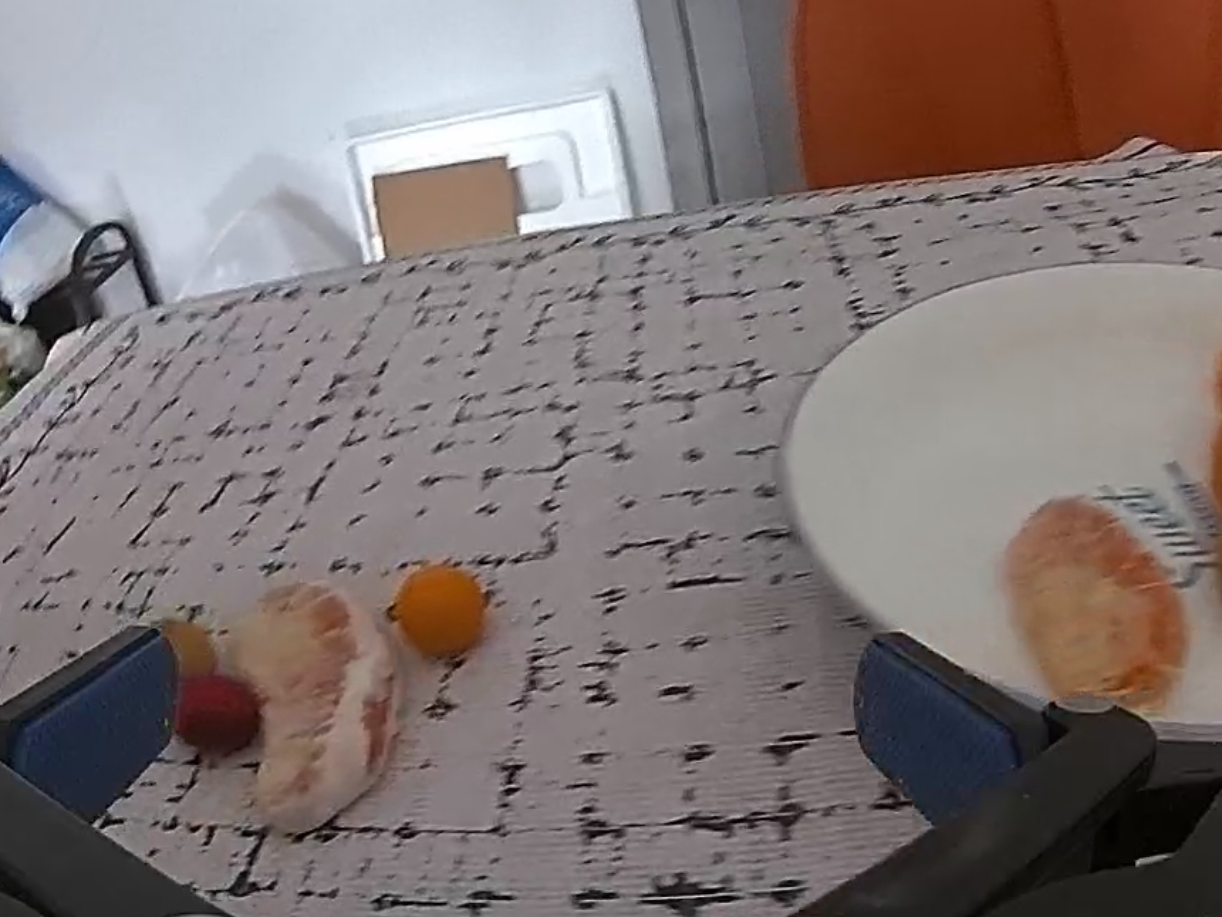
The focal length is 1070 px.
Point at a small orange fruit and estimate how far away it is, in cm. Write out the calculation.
Position in the image: (436, 603)
Edge pixels: (391, 611), (485, 611)
Apparent span = 485 - 391 = 94 px
Actual span ≈ 2.6 cm
Distance from the camera = focal length × actual span / apparent span = 1070 × 2.6 / 94 = 29.6 cm
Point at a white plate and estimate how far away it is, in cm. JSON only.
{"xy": [1020, 391], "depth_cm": 30.4}
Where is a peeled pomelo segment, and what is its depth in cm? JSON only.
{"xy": [1091, 597], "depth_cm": 21.4}
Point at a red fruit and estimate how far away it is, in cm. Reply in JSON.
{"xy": [215, 712], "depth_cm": 26.5}
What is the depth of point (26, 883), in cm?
6.0
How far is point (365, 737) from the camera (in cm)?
25.0
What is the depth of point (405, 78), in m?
1.777
